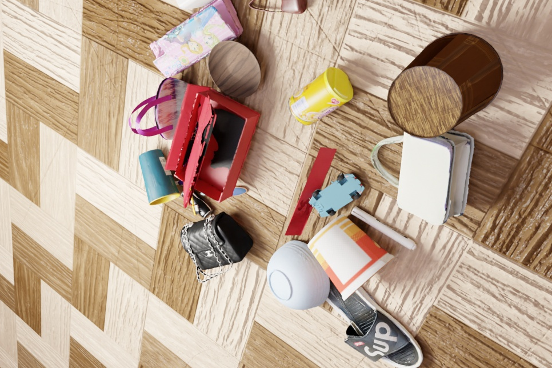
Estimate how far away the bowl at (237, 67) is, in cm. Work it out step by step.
Endpoints: (235, 41), (235, 99)
Real size ≈ 11.6 cm
Size in pixels = 99 − 41 = 58 px
Focal length ≈ 520 px
Distance from the camera = focal length × real size / size in pixels = 520 × 11.6 / 58 = 104.0 cm
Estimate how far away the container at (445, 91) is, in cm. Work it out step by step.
Endpoints: (488, 42), (402, 130)
Real size ≈ 17.8 cm
Size in pixels = √((488 − 402)² + (130 − 42)²) = 123 px
Distance from the camera = focal length × real size / size in pixels = 520 × 17.8 / 123 = 75.3 cm
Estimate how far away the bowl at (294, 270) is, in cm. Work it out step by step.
Endpoints: (279, 247), (317, 306)
Real size ≈ 14.9 cm
Size in pixels = √((317 − 279)² + (306 − 247)²) = 70 px
Distance from the camera = focal length × real size / size in pixels = 520 × 14.9 / 70 = 110.7 cm
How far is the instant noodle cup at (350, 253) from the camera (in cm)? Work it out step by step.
Endpoints: (323, 227), (369, 279)
Real size ≈ 13.2 cm
Size in pixels = √((369 − 323)² + (279 − 227)²) = 69 px
Distance from the camera = focal length × real size / size in pixels = 520 × 13.2 / 69 = 99.5 cm
